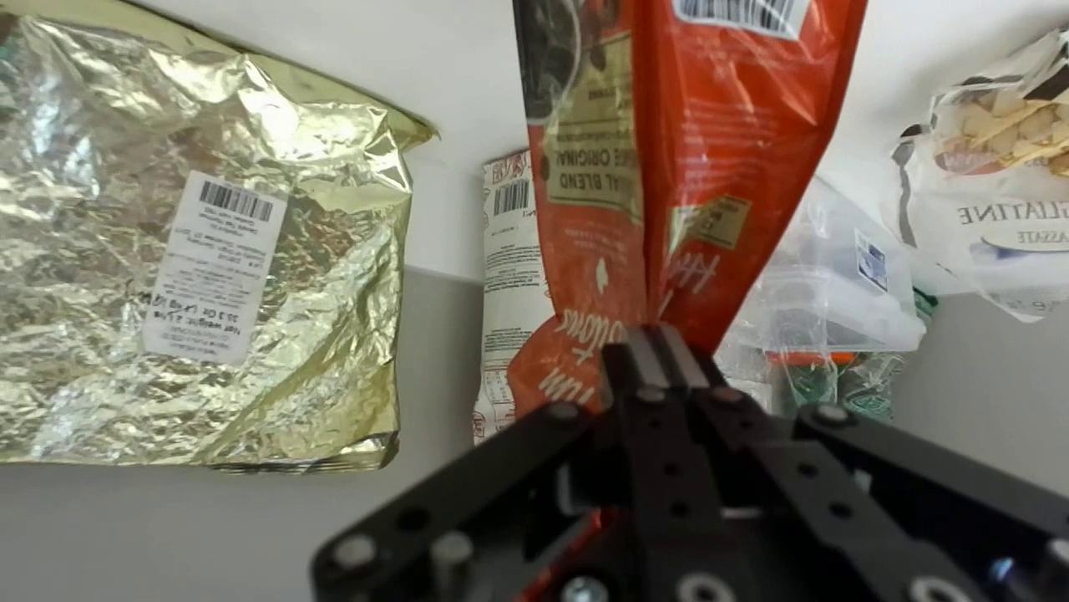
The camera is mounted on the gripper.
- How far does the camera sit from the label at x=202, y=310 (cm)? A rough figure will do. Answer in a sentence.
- The depth of the label at x=202, y=310 is 37 centimetres.
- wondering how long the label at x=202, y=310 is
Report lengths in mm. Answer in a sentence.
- The length of the label at x=202, y=310 is about 107 millimetres.
